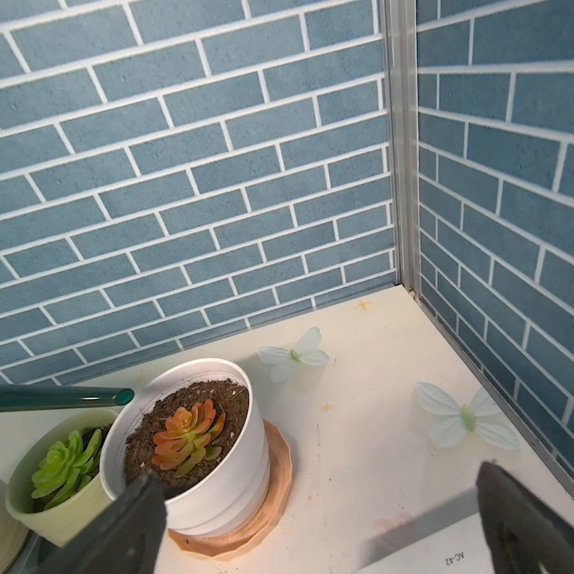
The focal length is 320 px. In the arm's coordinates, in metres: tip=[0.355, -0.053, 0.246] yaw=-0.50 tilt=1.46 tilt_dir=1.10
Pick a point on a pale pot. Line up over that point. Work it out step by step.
Pale pot: pixel (61, 520)
Spot straight below the gripper: below the image
Gap right in the image ≈ -0.253 m
Gap up in the image ≈ 0.079 m
Image right, in the arm's axes = (cos(yaw), sin(yaw)) = (cos(-0.50), sin(-0.50)) = (0.878, -0.479)
Image up, in the arm's axes = (-sin(yaw), cos(yaw)) = (0.479, 0.878)
Move = gap right × image right + gap up × image up = -0.253 × (0.878, -0.479) + 0.079 × (0.479, 0.878) = (-0.184, 0.191) m
Target = tip + move = (0.355, -0.053) + (-0.184, 0.191) = (0.171, 0.138) m
Length of the move = √((-0.184)² + 0.191²) = 0.265 m
Lined up before the move (within 0.02 m)? 0.265 ≥ 0.02, so no
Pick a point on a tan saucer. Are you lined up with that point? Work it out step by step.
Tan saucer: pixel (276, 496)
Spot straight below the gripper: below the image
Gap right in the image ≈ -0.089 m
Gap up in the image ≈ 0.119 m
Image right, in the arm's axes = (cos(yaw), sin(yaw)) = (cos(-0.50), sin(-0.50)) = (0.878, -0.479)
Image up, in the arm's axes = (-sin(yaw), cos(yaw)) = (0.479, 0.878)
Move = gap right × image right + gap up × image up = -0.089 × (0.878, -0.479) + 0.119 × (0.479, 0.878) = (-0.021, 0.147) m
Target = tip + move = (0.355, -0.053) + (-0.021, 0.147) = (0.334, 0.094) m
Length of the move = √((-0.021)² + 0.147²) = 0.148 m
Lined up (within 0.02 m)? 0.148 ≥ 0.02, so no
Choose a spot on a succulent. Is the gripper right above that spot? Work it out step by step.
Succulent: pixel (186, 434)
Spot straight below the gripper: below the image
Gap right in the image ≈ -0.140 m
Gap up in the image ≈ 0.120 m
Image right, in the arm's axes = (cos(yaw), sin(yaw)) = (cos(-0.50), sin(-0.50)) = (0.878, -0.479)
Image up, in the arm's axes = (-sin(yaw), cos(yaw)) = (0.479, 0.878)
Move = gap right × image right + gap up × image up = -0.140 × (0.878, -0.479) + 0.120 × (0.479, 0.878) = (-0.065, 0.172) m
Target = tip + move = (0.355, -0.053) + (-0.065, 0.172) = (0.290, 0.119) m
Length of the move = √((-0.065)² + 0.172²) = 0.184 m
Lined up (within 0.02 m)? 0.184 ≥ 0.02, so no
